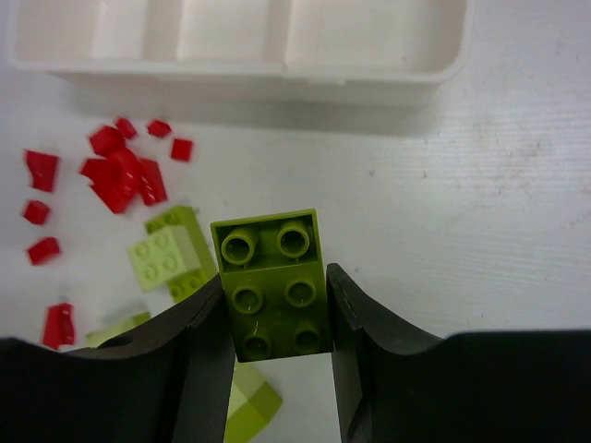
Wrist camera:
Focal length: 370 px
Operator: Camera distance of the white tray located at <369, 88>?
Robot: 19.0 cm
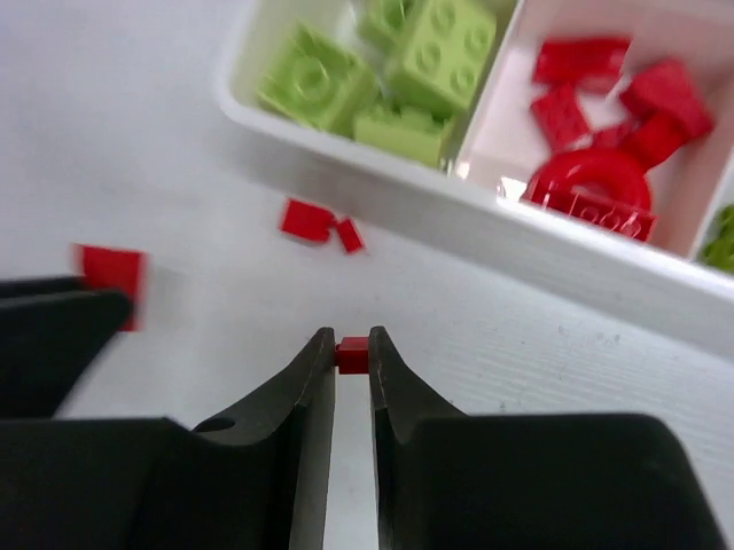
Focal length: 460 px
Operator: Camera distance of the tray located at <379, 189>?
Robot: 21.4 cm
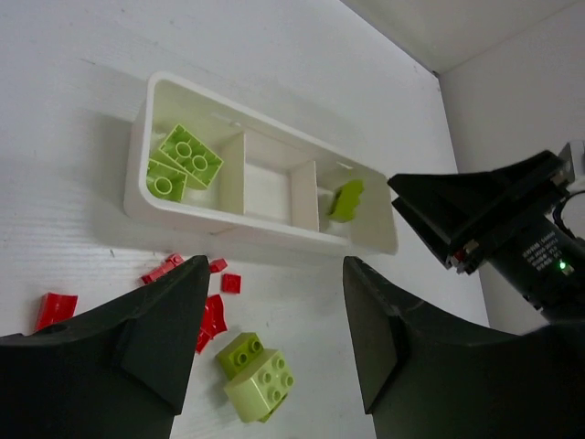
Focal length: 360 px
Operator: Camera distance of the green brick located at <256, 375>?
Robot: 26.2 cm
